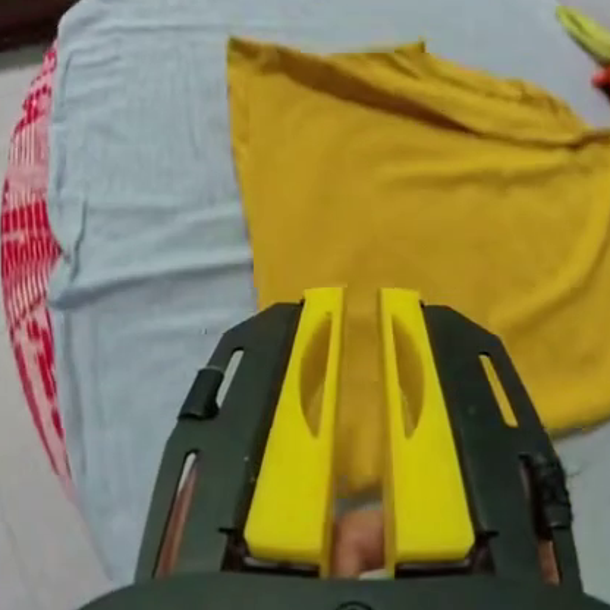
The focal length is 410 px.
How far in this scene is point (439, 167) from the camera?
1.296 ft

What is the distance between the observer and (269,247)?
0.32 m

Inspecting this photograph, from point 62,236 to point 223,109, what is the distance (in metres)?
0.19

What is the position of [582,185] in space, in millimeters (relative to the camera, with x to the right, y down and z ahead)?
(375, -165, 470)

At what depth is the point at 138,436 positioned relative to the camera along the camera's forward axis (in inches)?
9.97

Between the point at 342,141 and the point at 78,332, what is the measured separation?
11.03 inches

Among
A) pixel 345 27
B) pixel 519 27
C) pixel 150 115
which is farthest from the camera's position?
pixel 519 27

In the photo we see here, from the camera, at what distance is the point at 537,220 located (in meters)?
0.41

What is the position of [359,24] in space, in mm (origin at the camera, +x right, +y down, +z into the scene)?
(64, -371, 473)

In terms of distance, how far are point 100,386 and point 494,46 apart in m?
0.72

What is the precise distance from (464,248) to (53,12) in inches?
77.05

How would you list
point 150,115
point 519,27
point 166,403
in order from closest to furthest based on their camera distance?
point 166,403
point 150,115
point 519,27

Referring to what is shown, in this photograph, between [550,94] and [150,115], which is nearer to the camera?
[150,115]

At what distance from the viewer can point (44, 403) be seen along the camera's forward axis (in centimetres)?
24.6

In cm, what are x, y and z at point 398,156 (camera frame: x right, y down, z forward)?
(9.0, -14.7, 38.7)

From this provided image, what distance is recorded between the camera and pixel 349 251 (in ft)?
1.09

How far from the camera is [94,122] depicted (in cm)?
32.5

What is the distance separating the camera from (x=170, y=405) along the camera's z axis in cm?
26.6

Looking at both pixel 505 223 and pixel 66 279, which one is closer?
pixel 66 279

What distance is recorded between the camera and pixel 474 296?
349 mm

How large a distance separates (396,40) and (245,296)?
420 mm

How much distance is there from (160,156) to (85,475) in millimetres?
252
